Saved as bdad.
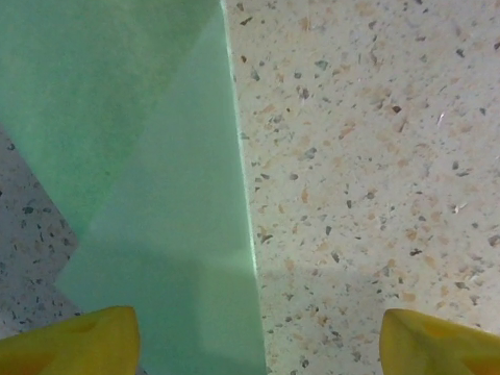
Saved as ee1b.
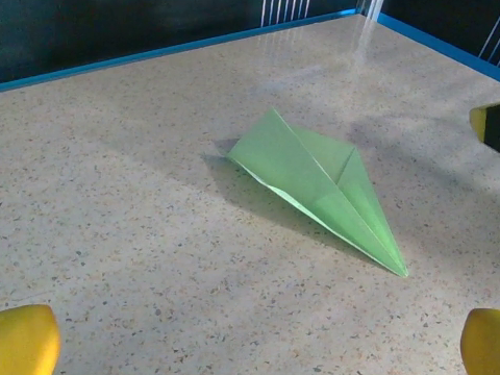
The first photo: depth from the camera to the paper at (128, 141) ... 141 mm
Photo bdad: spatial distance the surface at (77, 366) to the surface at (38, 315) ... 107 mm
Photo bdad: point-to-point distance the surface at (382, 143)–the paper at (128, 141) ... 84 mm
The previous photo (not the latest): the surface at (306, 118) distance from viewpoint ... 123 mm
